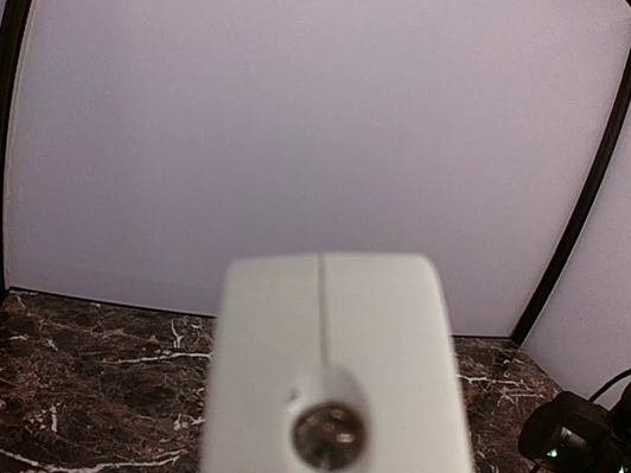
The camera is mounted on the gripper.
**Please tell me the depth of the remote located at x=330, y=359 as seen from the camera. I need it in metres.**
About 0.064 m

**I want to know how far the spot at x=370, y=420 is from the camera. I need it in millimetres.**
About 60 mm

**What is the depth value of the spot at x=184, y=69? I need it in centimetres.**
About 52.2 cm

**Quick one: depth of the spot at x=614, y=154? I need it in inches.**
About 32.3 in

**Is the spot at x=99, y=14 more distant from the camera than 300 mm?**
Yes

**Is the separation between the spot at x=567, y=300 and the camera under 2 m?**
Yes

